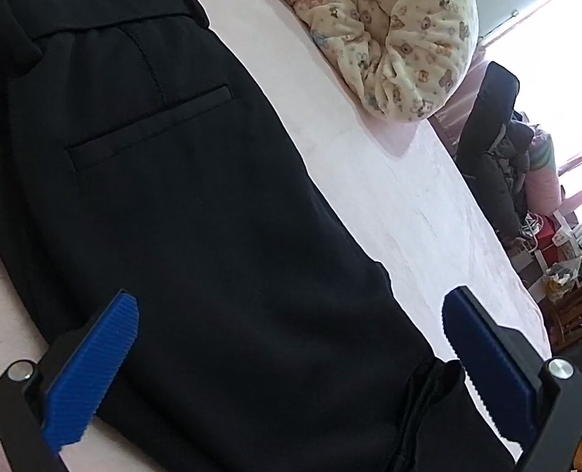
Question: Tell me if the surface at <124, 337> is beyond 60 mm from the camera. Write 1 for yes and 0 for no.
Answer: 1

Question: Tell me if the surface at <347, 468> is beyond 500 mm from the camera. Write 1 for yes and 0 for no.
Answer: 0

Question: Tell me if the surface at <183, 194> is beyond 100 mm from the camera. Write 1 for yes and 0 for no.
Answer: 1

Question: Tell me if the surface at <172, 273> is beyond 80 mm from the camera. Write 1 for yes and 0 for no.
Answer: 1

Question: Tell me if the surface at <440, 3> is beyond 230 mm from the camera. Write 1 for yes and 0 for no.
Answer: 1

